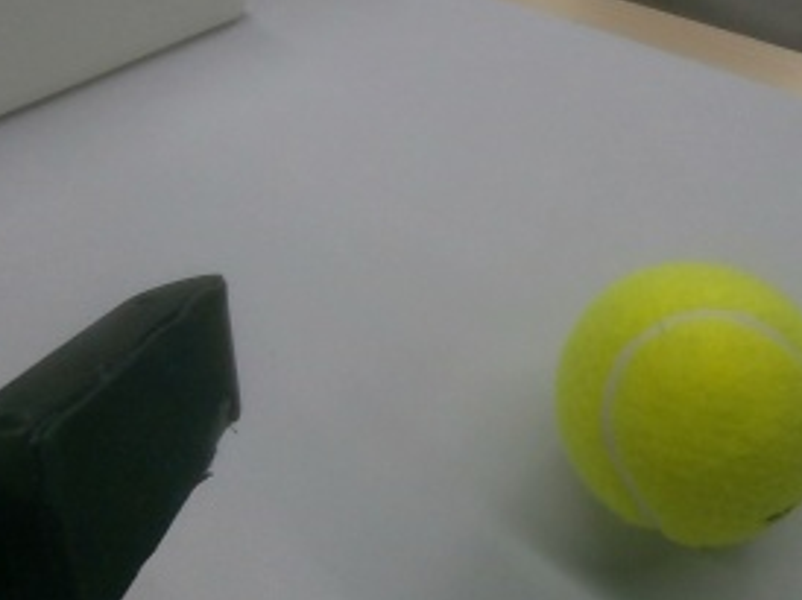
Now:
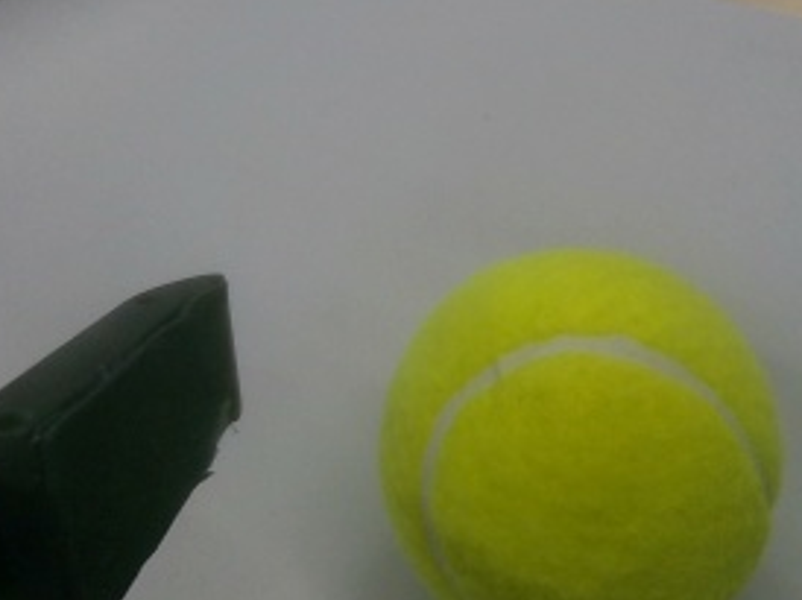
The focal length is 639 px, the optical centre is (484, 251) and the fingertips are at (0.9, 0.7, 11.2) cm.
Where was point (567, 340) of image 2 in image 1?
[707, 311]
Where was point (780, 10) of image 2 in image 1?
out of view
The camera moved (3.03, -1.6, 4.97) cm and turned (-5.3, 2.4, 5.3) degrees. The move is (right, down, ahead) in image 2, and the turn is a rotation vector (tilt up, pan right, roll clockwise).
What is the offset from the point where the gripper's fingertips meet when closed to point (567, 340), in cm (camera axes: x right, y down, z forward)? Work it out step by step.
Match in image 1: (707, 311)
Lens distortion: small
Without the rotation = (707, 311) rotated by (5.3, -2.4, -5.3) degrees = (679, 232)
Parallax in x = 679 - 567 = 112 px
Pixels from centre = 679 - 484 = 195 px
Depth = (focal length · move right - pixels from centre · move ahead) / parallax = (639 · 3.03 - 195 · 4.97) / 112 = (1936.17 - 969.15) / 112 = 967.02 / 112 = 8.6 cm
Right of the camera = (x - centre x) · depth / focal length = (567 - 484) · 8.6 / 639 = 1.1 cm
Down from the camera = (y - centre y) · depth / focal length = (340 - 251) · 8.6 / 639 = 1.2 cm
Offset = (right, down, depth) - fingertips = (1.1, 1.2, 8.6) - (0.9, 0.7, 11.2) = (0.2, 0.5, -2.6) cm
Would closing now pinch that exact spot? maybe
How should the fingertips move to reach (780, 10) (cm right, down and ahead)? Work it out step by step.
Match in image 1: out of view, so can't triangulate
Depth by eye ≈ 29.9 cm
Right of the camera = (x - centre x) · depth / focal length = (780 - 484) · 29.9 / 639 = 13.9 cm
Down from the camera = (y - centre y) · depth / focal length = (10 - 251) · 29.9 / 639 = -11.3 cm
Offset = (right, down, depth) - fingertips = (13.9, -11.3, 29.9) - (0.9, 0.7, 11.2) = (13.0, -12.0, 18.7) cm
Would closing now pinch that exact spot? no
